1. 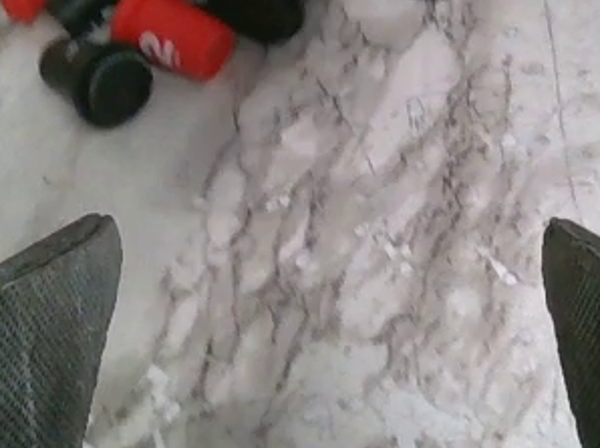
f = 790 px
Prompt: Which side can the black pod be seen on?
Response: Left

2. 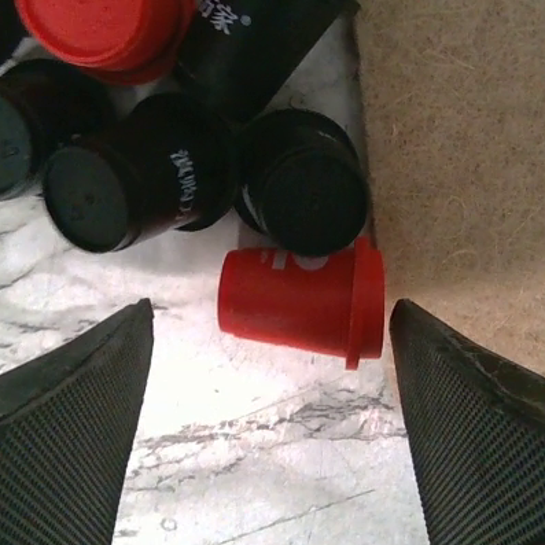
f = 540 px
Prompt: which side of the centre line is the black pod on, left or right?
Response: Left

